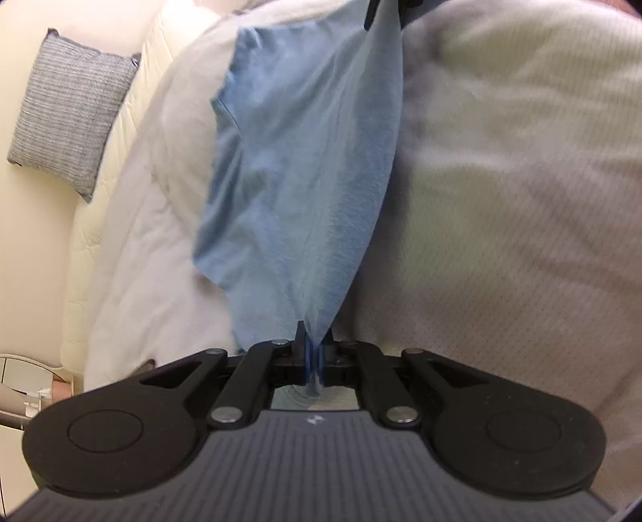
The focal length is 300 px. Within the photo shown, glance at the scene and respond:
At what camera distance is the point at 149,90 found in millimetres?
535

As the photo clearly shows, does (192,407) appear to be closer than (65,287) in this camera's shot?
Yes

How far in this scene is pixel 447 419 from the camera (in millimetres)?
55

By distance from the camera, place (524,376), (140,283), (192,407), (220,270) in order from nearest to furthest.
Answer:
(192,407)
(524,376)
(220,270)
(140,283)

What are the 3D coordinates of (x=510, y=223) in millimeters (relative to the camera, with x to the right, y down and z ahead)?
(80, -16, 104)

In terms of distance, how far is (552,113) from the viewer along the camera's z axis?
0.085 metres

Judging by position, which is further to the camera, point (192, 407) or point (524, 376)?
point (524, 376)

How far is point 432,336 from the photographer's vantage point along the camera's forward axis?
0.132m

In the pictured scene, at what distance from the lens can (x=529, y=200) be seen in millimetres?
96

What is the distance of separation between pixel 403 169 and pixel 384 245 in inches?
1.70

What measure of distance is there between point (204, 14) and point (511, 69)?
29.49 inches

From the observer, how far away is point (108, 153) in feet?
1.889

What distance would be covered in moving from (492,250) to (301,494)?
11.3cm

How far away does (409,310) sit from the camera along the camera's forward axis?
5.61 inches

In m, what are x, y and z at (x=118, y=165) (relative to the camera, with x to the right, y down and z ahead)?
(-0.474, -0.235, 0.588)

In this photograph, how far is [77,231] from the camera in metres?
0.647

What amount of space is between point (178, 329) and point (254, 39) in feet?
1.001

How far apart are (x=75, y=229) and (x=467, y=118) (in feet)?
3.039

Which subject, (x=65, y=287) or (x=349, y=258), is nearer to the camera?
(x=349, y=258)

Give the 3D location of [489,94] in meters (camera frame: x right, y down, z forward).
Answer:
(0.085, -0.082, 0.113)

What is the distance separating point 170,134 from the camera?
0.334 m

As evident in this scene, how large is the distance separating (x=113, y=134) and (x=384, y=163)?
2.396 feet

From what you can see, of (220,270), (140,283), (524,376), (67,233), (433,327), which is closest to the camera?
(524,376)
